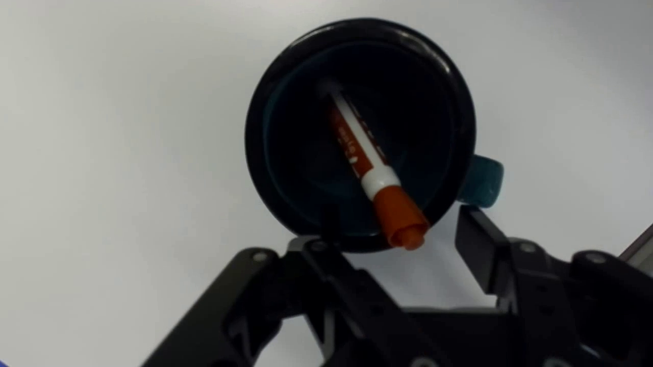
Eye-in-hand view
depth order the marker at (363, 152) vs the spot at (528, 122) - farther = the spot at (528, 122)
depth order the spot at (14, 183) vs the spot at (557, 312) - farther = the spot at (14, 183)
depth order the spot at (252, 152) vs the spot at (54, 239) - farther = the spot at (54, 239)
